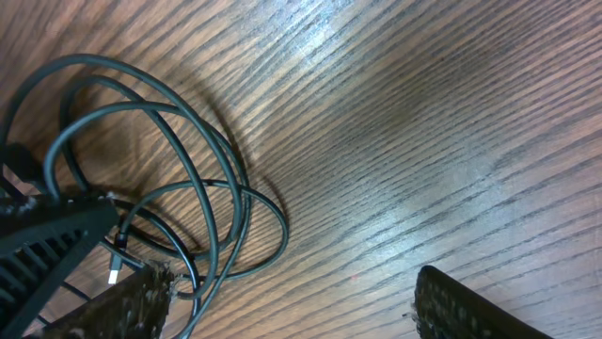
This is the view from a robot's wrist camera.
Measured left/right from the fingertips, the plug sits 11.2 centimetres left.
The range from the camera to the plug is 19.0 centimetres.
